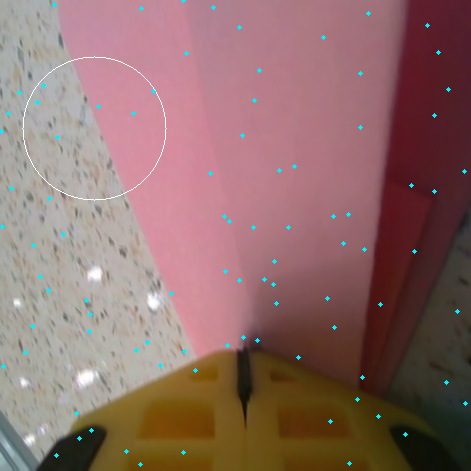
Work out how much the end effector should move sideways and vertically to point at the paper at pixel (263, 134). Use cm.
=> Right 0.2 cm; up 5.0 cm.
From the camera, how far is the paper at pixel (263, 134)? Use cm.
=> Around 7.5 cm.
